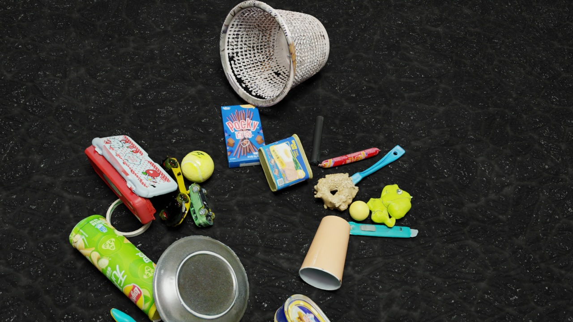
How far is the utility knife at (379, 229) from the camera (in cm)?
83.2
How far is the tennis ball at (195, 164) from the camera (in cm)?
84.2
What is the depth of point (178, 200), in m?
0.787
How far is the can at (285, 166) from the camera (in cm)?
85.9
